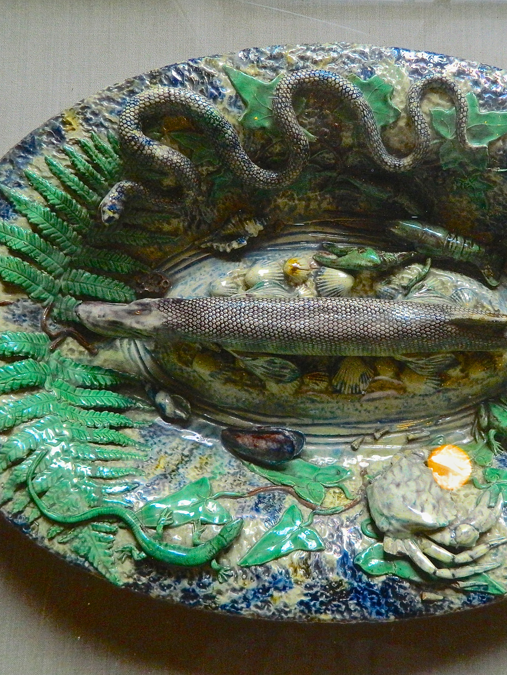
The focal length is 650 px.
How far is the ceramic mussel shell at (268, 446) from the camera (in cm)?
45.2
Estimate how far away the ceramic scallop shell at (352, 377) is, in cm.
51.2
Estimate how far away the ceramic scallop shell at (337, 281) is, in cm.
48.4
